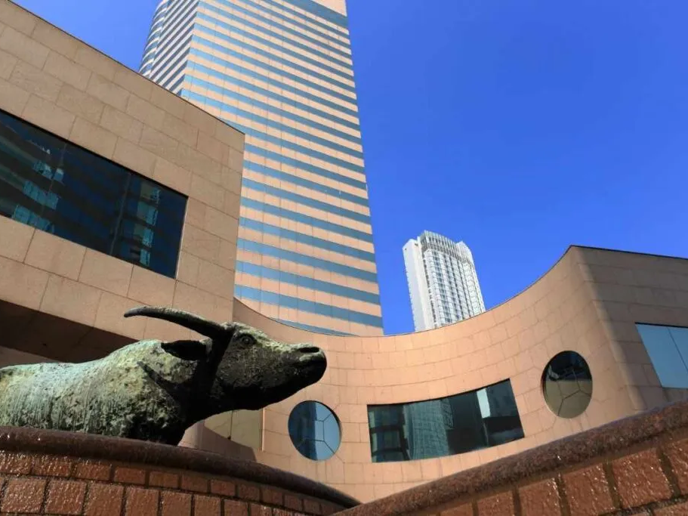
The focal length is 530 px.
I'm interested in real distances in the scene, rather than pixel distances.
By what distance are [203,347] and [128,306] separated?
717 cm

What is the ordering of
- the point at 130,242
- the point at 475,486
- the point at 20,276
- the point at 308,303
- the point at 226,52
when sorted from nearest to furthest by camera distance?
1. the point at 475,486
2. the point at 20,276
3. the point at 130,242
4. the point at 308,303
5. the point at 226,52

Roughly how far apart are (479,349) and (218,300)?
39.0ft

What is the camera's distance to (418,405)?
72.9 ft

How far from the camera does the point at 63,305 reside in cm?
1149

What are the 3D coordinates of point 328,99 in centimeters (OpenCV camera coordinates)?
(-227, -2360, 7896)

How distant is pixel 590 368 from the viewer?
17802 millimetres

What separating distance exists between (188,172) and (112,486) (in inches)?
498

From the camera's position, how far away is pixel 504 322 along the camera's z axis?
2165cm

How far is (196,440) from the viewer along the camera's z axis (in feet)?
42.1

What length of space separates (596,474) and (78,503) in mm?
3813

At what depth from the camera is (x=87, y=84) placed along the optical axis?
1483cm

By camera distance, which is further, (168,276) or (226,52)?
(226,52)

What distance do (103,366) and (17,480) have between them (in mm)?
1881

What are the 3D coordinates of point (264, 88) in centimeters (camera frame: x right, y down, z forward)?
(-1062, -2272, 7074)

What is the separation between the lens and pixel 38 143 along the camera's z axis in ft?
42.9

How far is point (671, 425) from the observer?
107 inches

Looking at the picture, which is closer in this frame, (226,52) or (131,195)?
(131,195)

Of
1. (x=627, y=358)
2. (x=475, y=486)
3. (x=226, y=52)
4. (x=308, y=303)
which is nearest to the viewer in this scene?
(x=475, y=486)

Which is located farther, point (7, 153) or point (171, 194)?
point (171, 194)

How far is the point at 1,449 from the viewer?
4.29 meters

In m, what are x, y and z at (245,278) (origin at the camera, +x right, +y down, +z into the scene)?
(-9.80, 2.01, 52.29)

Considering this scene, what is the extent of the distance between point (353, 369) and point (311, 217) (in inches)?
1599
